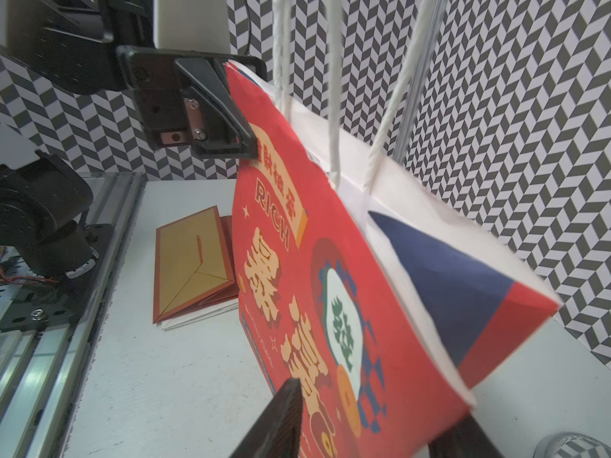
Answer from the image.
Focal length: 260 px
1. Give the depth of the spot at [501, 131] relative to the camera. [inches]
19 inches
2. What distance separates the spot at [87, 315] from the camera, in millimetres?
369 millimetres
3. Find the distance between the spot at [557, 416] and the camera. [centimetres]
30 centimetres
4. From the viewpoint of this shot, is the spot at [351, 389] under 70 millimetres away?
no
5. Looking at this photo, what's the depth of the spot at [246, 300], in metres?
0.28 metres
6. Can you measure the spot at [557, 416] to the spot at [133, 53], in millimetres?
585 millimetres
